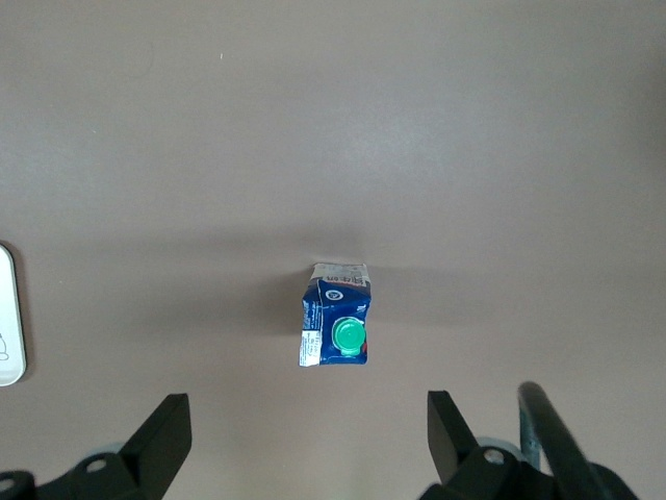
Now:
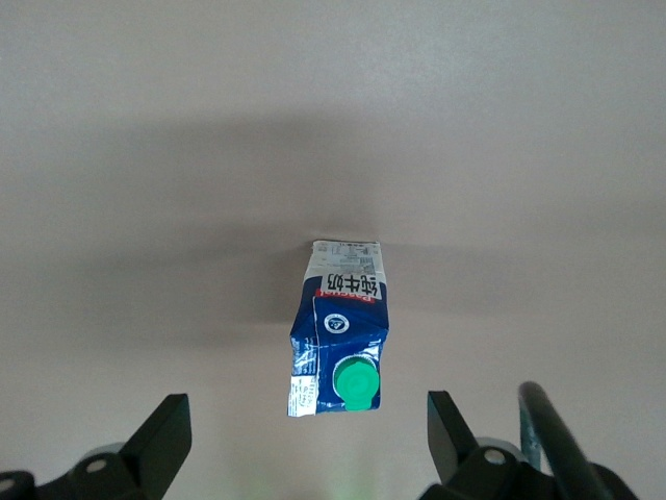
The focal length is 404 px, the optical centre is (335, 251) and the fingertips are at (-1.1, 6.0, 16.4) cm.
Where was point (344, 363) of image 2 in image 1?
[340, 321]
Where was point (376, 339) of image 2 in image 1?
[362, 304]
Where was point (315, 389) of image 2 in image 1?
[319, 340]
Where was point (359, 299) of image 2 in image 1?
[350, 284]
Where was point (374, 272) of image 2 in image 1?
[361, 276]
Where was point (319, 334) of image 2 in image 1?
[322, 300]
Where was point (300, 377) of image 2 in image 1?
[308, 331]
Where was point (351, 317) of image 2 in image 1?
[344, 291]
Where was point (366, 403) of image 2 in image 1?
[356, 349]
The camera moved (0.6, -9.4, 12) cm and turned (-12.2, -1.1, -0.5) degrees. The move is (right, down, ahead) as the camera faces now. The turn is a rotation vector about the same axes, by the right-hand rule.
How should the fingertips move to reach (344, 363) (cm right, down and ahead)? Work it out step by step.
Same point in image 1: (340, 321)
Lens distortion: small
Without the rotation = (340, 321) rotated by (12.2, 1.1, 0.5) degrees = (347, 234)
Parallax in y = 234 - 363 = -129 px
Pixels from centre = 234 - 251 = -17 px
Depth = (focal length · move down - pixels from centre · move ahead) / parallax = (404 · (-9.4) - (-17) · 12) / (-129) = (-3797.6 - (-204)) / (-129) = -3593.6 / (-129) = 27.9 cm
Right of the camera = (x - centre x) · depth / focal length = (344 - 335) · 27.9 / 404 = 0.6 cm
Down from the camera = (y - centre y) · depth / focal length = (363 - 251) · 27.9 / 404 = 7.7 cm
Offset = (right, down, depth) - fingertips = (0.6, 7.7, 27.9) - (-1.1, 6.0, 16.4) = (1.7, 1.7, 11.5) cm
Between the fingers? no
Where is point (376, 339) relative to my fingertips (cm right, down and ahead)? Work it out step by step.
Same point in image 1: (362, 304)
Lens distortion: small
Without the rotation = (362, 304) rotated by (12.2, 1.1, 0.5) degrees = (370, 218)
Parallax in y = 218 - 339 = -121 px
Pixels from centre = 218 - 251 = -33 px
Depth = (focal length · move down - pixels from centre · move ahead) / parallax = (404 · (-9.4) - (-33) · 12) / (-121) = (-3797.6 - (-396)) / (-121) = -3401.6 / (-121) = 28.1 cm
Right of the camera = (x - centre x) · depth / focal length = (376 - 335) · 28.1 / 404 = 2.9 cm
Down from the camera = (y - centre y) · depth / focal length = (339 - 251) · 28.1 / 404 = 6.1 cm
Offset = (right, down, depth) - fingertips = (2.9, 6.1, 28.1) - (-1.1, 6.0, 16.4) = (4.0, 0.1, 11.7) cm
Between the fingers? no
